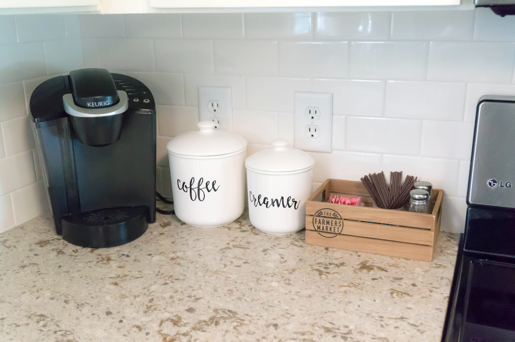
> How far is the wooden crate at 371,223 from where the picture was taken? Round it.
approximately 123 cm
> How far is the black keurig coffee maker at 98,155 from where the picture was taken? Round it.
approximately 131 cm
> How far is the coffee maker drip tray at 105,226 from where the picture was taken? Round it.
approximately 127 cm
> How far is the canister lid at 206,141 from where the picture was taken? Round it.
approximately 131 cm
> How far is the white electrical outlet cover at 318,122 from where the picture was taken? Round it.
approximately 136 cm
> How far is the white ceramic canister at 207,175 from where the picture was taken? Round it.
approximately 131 cm
